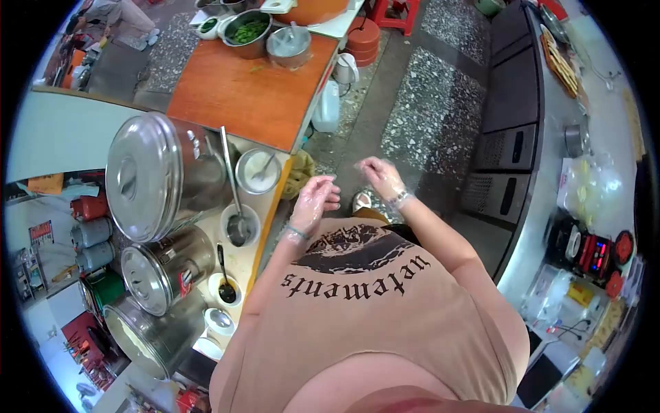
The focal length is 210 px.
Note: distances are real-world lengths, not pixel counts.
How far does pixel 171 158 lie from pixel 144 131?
122 mm

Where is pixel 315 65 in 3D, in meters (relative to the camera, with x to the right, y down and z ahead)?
(-0.049, -0.492, 0.597)

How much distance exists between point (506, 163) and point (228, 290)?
1.566 metres

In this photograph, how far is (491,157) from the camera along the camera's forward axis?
3.248ft

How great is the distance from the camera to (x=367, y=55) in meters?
1.175

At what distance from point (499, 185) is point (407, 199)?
2.967ft

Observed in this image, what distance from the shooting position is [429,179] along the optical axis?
1388 millimetres

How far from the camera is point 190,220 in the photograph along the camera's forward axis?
1.840 feet

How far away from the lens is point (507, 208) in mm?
776

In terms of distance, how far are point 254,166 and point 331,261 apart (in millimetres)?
602

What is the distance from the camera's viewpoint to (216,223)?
0.820 m

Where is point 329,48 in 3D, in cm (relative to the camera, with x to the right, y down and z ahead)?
(-0.2, -57.0, 58.5)

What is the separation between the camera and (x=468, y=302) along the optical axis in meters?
0.189

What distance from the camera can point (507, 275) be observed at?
2.202 feet

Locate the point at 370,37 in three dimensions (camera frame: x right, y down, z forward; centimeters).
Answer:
(28.2, -118.6, 107.0)

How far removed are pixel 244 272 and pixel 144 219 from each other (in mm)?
531

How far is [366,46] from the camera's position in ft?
3.693

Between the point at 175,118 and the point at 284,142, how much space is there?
462 millimetres
